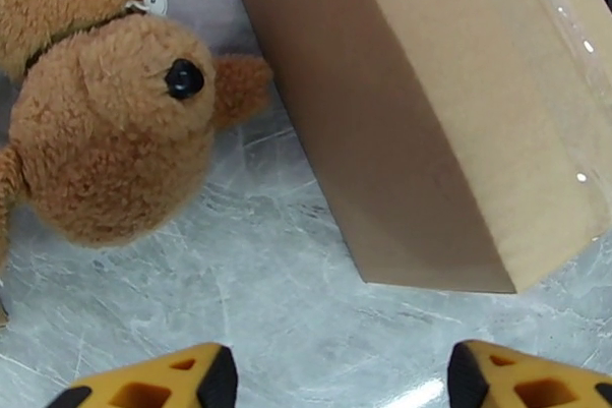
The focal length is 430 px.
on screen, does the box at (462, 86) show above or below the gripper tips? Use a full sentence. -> The box at (462, 86) appears above the gripper tips in the picture.
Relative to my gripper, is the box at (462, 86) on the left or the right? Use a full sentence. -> To reach the box at (462, 86), the hand has to go right.
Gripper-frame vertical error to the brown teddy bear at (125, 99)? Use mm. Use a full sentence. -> For the arm to point straight at the brown teddy bear at (125, 99), its up/down shift in the gripper's own frame is 33 millimeters up.
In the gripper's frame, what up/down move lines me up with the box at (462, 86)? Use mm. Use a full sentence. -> The up/down offset of the box at (462, 86) from the tool axis, in the gripper's own frame, is 40 millimeters up.
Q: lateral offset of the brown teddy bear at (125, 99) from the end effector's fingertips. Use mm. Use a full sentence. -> The left-right offset of the brown teddy bear at (125, 99) with respect to the end effector is 88 millimeters to the left.
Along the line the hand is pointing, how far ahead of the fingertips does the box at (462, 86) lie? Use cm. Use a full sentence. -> The fingertips would draw level with the box at (462, 86) after a forward move of 7.1 centimeters.
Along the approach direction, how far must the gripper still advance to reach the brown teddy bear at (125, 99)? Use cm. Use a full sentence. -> The forward offset of the brown teddy bear at (125, 99) from the gripper's fingertips along the gripper's axis is 8.4 centimeters.
